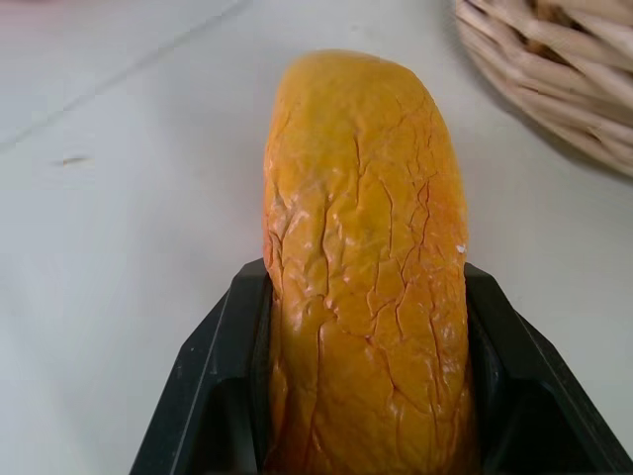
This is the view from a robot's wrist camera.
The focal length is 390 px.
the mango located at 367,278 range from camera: 6.4 centimetres.
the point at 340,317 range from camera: 6.3 centimetres.
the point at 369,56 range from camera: 8.9 centimetres.
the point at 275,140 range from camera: 7.9 centimetres.
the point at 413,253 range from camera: 6.6 centimetres.
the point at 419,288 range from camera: 6.4 centimetres.
